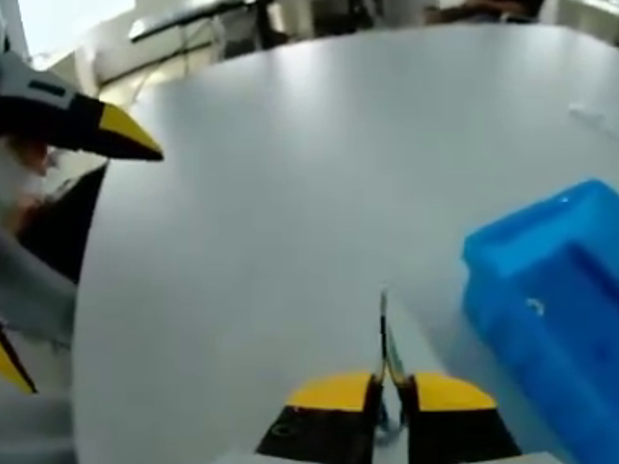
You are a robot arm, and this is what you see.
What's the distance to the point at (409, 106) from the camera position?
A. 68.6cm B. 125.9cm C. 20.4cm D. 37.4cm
D

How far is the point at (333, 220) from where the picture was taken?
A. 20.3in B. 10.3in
B

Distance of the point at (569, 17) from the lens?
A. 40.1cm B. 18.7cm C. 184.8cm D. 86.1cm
C

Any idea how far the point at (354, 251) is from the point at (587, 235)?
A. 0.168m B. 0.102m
A

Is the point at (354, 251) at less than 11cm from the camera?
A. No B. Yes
A

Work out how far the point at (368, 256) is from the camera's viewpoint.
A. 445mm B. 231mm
B

